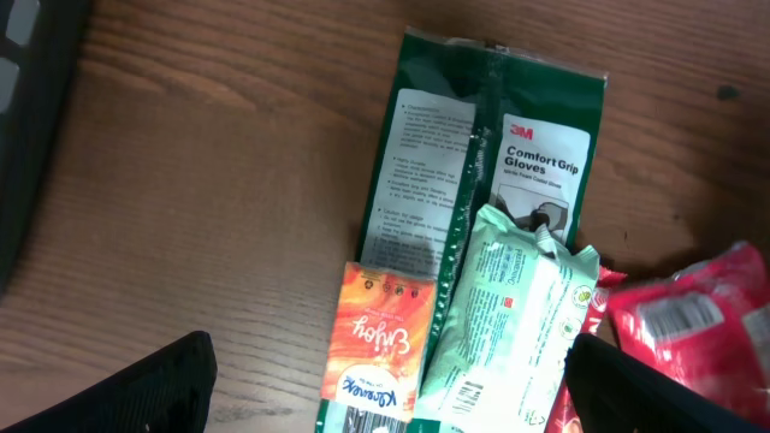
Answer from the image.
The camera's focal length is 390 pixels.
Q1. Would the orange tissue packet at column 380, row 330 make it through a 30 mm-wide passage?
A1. no

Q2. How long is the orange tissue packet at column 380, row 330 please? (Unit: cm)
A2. 7.1 cm

